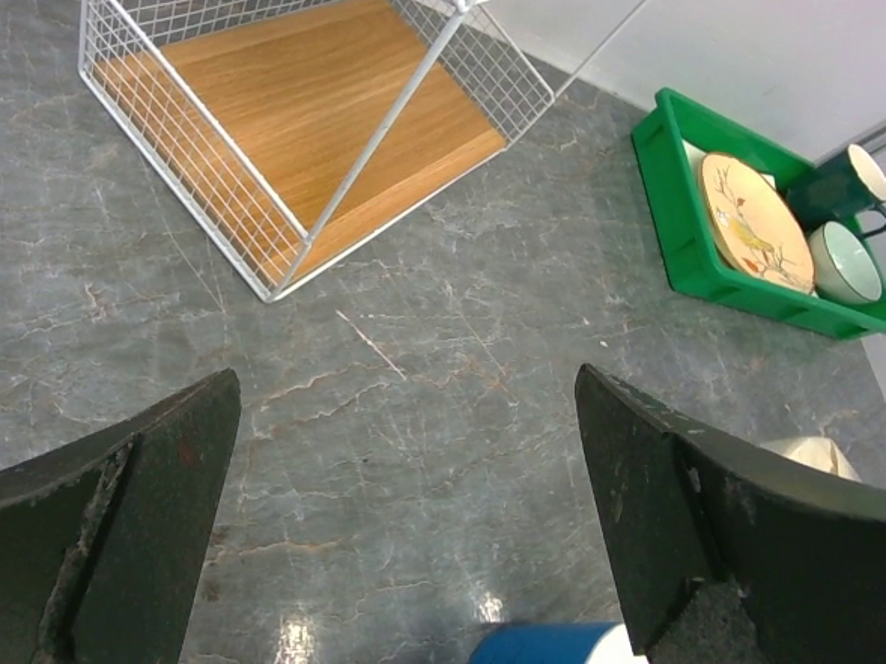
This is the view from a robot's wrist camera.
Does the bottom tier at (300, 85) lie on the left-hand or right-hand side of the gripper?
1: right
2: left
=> 2: left
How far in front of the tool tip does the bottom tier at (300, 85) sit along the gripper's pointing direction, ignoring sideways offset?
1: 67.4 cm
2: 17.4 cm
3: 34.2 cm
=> 3: 34.2 cm
